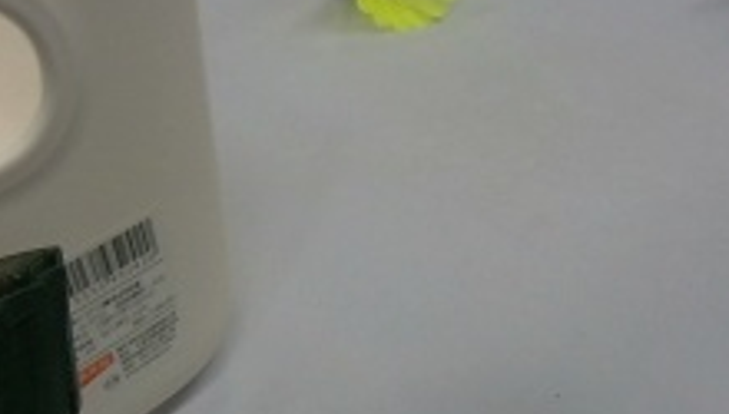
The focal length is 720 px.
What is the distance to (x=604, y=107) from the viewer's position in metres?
0.304

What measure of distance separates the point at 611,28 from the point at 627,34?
0.035ft

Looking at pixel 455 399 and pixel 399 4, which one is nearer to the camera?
pixel 455 399

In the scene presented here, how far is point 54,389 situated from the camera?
82 mm

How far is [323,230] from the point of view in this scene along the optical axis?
0.788ft

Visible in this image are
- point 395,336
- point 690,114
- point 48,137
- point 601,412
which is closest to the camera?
point 48,137

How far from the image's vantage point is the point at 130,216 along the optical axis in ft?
0.462

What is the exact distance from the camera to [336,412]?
181 mm

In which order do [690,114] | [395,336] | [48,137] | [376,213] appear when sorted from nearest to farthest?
[48,137], [395,336], [376,213], [690,114]

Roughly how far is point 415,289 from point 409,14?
199 millimetres

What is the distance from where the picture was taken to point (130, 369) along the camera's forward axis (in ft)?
0.512

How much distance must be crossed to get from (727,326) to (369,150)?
0.454 ft

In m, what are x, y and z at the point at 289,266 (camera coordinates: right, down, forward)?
(-0.023, 0.019, 0.226)

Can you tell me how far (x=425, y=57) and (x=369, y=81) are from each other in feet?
0.118

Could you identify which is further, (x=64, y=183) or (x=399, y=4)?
(x=399, y=4)

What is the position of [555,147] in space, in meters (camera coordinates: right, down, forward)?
(0.073, -0.023, 0.280)

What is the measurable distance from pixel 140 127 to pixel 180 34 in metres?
0.019

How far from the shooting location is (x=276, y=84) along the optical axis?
322mm

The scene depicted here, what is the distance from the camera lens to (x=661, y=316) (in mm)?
208

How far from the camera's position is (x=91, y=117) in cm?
12.8

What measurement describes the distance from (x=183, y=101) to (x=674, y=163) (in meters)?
0.198

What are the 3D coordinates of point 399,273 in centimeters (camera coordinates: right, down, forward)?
(1.1, 2.1, 22.3)

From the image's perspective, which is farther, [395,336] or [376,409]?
[395,336]
